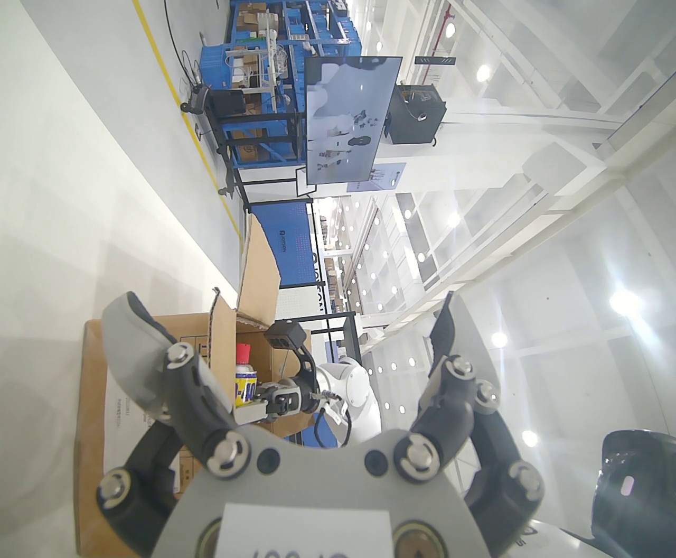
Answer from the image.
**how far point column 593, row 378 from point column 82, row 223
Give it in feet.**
20.2 feet

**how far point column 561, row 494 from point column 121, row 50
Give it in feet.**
24.9 feet

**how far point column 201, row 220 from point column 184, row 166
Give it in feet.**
1.5 feet

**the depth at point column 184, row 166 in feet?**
6.5 feet

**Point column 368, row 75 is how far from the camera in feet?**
6.9 feet

